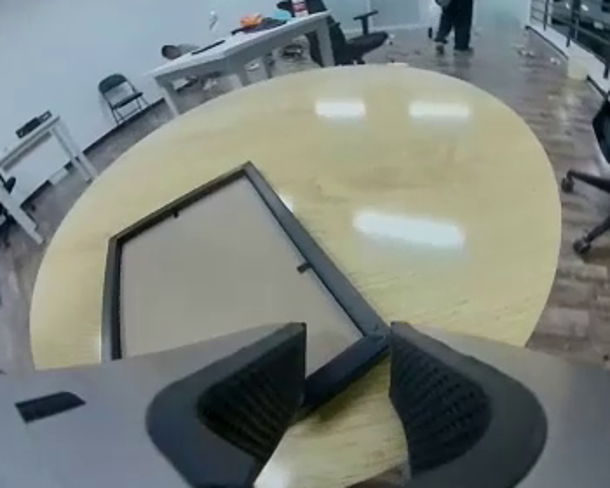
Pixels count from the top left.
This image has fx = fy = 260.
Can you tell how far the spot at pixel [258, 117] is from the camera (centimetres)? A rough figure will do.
36
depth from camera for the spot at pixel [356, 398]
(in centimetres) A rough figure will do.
11
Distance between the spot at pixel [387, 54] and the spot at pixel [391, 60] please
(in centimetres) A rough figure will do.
28
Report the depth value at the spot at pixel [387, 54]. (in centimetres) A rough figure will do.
274
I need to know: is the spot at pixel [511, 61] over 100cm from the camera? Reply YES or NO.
YES
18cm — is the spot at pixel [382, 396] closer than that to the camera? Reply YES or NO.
YES
